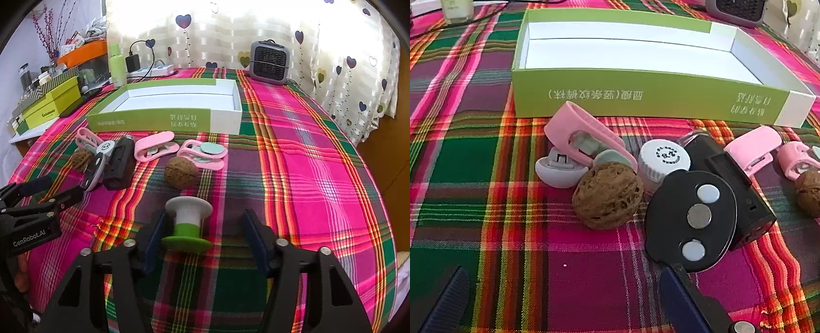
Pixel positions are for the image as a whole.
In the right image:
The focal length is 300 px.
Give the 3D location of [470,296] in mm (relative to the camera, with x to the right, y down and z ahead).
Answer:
(-57, 52, 100)

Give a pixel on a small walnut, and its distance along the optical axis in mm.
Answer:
(814, 193), 147 mm

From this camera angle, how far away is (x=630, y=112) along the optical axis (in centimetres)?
19.3

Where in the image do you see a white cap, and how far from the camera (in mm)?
(663, 162), 146 mm

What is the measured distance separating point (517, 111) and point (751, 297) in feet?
0.55

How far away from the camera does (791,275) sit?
0.13m

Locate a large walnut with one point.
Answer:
[607, 194]

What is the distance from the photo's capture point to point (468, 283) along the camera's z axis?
9.9cm

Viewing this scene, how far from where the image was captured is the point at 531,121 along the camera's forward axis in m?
0.18

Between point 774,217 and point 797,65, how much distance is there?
36.0cm

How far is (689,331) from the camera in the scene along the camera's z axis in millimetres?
82

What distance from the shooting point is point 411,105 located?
0.19m

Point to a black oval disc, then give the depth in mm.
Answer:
(692, 222), 118 mm

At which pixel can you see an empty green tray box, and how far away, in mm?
(652, 92), 184 mm

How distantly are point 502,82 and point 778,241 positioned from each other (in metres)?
0.22

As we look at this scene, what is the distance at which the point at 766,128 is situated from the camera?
0.17 meters

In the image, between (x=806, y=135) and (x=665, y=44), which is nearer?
(x=806, y=135)

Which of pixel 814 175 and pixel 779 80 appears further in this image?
pixel 779 80

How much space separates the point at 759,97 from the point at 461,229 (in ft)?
0.69

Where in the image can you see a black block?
[738,191]

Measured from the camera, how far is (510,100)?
196mm

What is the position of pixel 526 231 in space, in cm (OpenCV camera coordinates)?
(-4.0, 2.9, 12.7)

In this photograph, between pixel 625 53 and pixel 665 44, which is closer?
pixel 625 53
